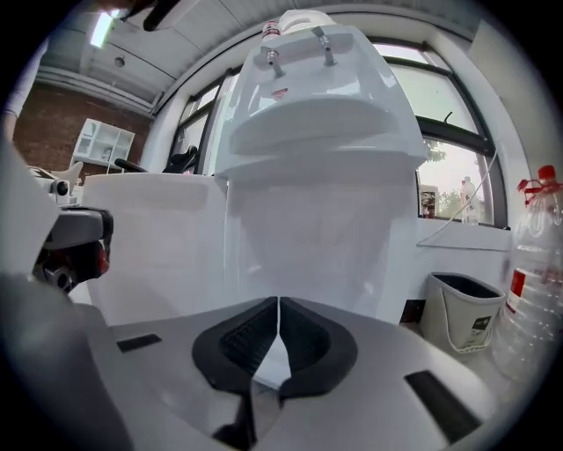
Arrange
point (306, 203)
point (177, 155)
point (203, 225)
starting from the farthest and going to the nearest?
point (177, 155)
point (203, 225)
point (306, 203)

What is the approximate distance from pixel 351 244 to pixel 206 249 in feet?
0.755

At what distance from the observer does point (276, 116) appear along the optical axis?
0.119m

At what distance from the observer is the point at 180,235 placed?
20.4 cm

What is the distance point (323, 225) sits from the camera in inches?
6.55

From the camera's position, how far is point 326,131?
11.4 cm

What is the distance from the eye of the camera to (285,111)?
0.113 metres

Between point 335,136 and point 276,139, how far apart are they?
63 millimetres

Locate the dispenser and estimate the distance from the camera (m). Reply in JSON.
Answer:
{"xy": [317, 141], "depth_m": 0.122}

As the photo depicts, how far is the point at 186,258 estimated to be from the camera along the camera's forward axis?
208mm

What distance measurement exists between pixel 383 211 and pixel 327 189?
7.3cm

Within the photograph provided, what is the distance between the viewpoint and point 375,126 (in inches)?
3.82

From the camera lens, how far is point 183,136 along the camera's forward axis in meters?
1.530

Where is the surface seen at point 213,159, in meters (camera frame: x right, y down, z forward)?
(-0.689, -0.707, 1.187)

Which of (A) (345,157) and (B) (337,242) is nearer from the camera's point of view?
(A) (345,157)

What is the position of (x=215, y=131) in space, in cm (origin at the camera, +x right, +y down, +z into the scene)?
(-71.3, -107.0, 119.0)

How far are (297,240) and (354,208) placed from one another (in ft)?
0.275

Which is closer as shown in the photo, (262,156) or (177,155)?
(262,156)
